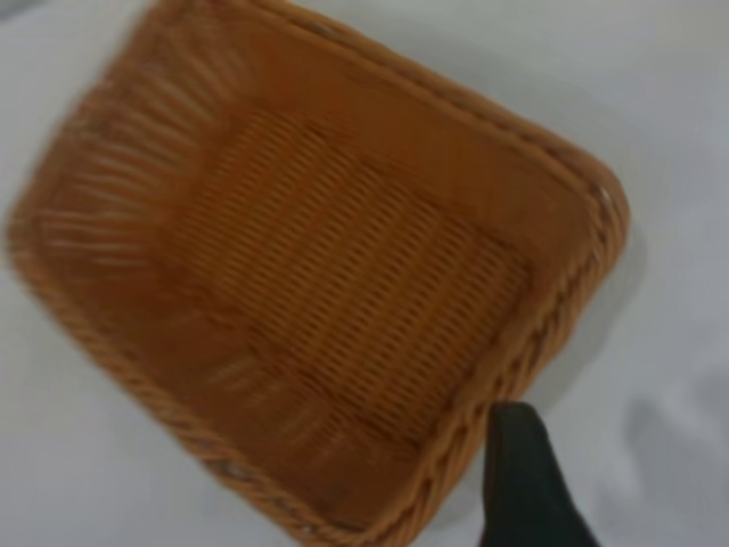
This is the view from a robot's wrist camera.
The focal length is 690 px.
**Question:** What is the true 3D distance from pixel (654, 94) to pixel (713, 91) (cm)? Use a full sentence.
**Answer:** The distance of pixel (654, 94) from pixel (713, 91) is about 2.8 cm.

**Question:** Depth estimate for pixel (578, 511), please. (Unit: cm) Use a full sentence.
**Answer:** The depth of pixel (578, 511) is 33.0 cm.

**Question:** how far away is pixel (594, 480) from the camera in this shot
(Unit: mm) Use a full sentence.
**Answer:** From where the picture was taken, pixel (594, 480) is about 330 mm away.

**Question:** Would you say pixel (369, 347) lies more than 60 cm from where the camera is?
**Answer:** No.

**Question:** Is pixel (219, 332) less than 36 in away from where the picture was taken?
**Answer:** Yes.

